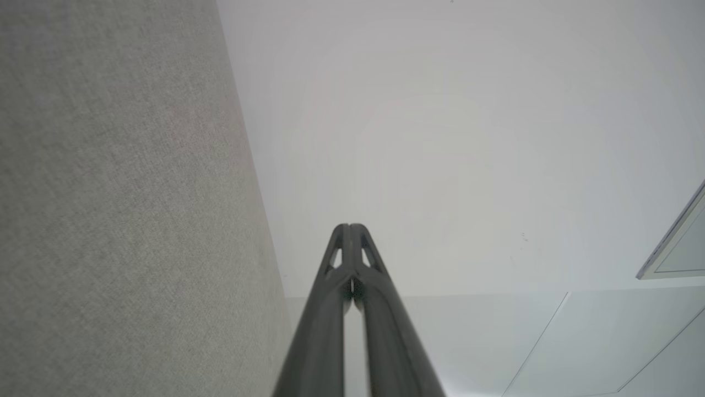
Looking at the spot at pixel 240,231 and the spot at pixel 504,83, the one further back is the spot at pixel 504,83.
From the look of it, the spot at pixel 489,121 is 518 mm from the camera.
The estimated depth of the spot at pixel 348,60 from the camera is 486 mm.
From the lens, the spot at pixel 449,179 is about 585 mm away.
The spot at pixel 504,83 and the spot at pixel 348,60 are 283 mm apart.
The spot at pixel 547,251 sits 657 mm from the camera.
From the lens, the spot at pixel 196,262 is about 241 mm away.
The spot at pixel 240,231 and the spot at pixel 547,251 are 705 mm apart.
